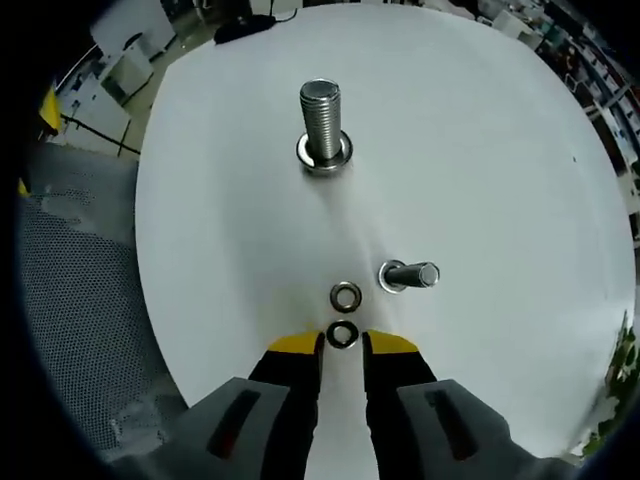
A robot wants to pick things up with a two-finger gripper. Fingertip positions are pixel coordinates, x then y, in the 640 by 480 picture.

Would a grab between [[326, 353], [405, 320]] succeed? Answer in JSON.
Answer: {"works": false, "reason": "misses"}

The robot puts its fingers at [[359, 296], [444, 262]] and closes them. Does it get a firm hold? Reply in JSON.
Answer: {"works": true}

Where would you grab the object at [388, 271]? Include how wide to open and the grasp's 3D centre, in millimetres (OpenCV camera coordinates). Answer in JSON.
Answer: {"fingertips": [[350, 282], [450, 268]], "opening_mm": 53, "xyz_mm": [35, 18, 99]}

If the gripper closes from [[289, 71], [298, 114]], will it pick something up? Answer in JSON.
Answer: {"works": false, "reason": "finger_hits_object"}

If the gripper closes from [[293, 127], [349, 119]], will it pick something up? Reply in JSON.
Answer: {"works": true}

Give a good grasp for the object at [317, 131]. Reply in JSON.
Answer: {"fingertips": [[287, 134], [358, 125]]}

